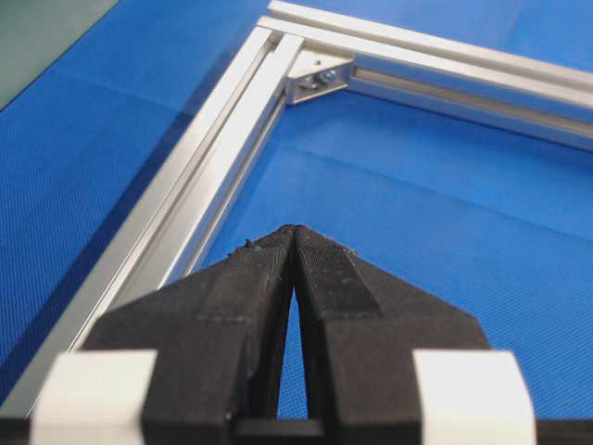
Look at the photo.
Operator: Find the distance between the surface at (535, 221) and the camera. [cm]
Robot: approx. 28.5 centimetres
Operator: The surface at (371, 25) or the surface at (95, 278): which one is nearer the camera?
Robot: the surface at (95, 278)
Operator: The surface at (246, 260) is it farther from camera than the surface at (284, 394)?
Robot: no
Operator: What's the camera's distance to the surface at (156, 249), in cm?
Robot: approx. 23.0 centimetres
